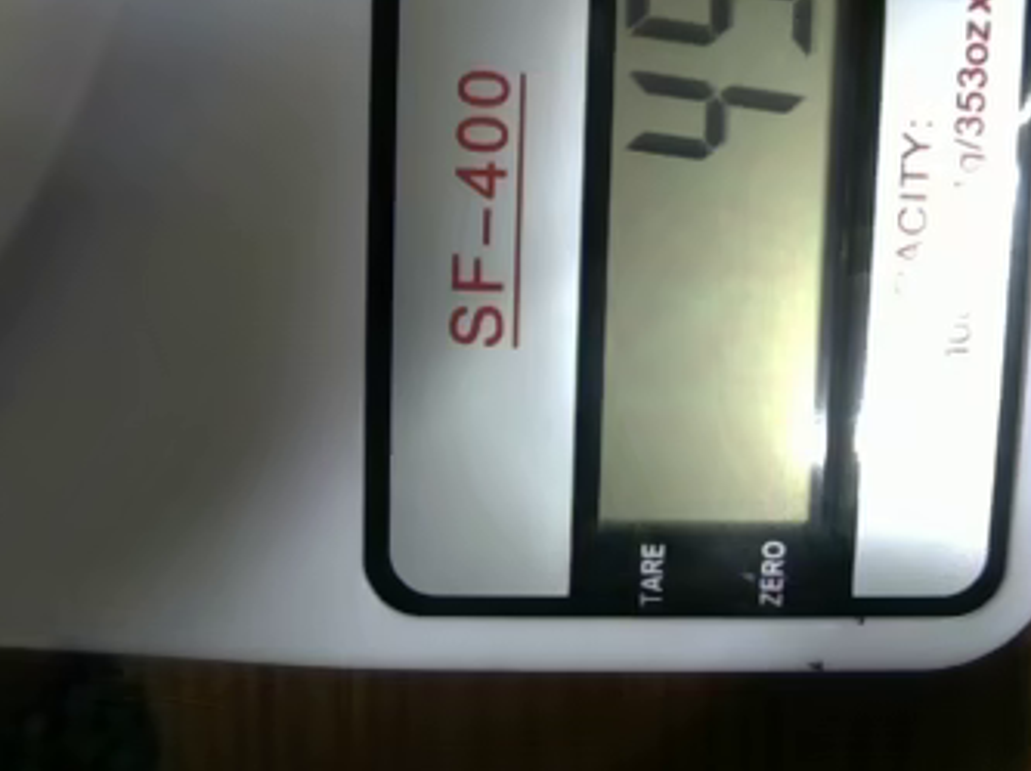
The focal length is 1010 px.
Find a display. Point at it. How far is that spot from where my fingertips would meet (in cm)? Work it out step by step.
Where the fingertips would meet: at (614, 719), depth ~ 9.5 cm
Display: at (713, 425), depth ~ 8.8 cm
Ahead = object depth - fingertip depth = 8.8 - 9.5 = -0.7 cm
Right of the fingertips ~ 0.9 cm
Down from the fingertips ~ -2.8 cm
Distance = sqrt(ahead**2 + right**2 + down**2) = sqrt((-0.7)**2 + 0.9**2 + (-2.8)**2) = 3.0 cm
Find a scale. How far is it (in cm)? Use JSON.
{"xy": [608, 404], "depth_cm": 8.8}
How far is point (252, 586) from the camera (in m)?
0.088
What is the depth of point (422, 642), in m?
0.089
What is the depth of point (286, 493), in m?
0.088
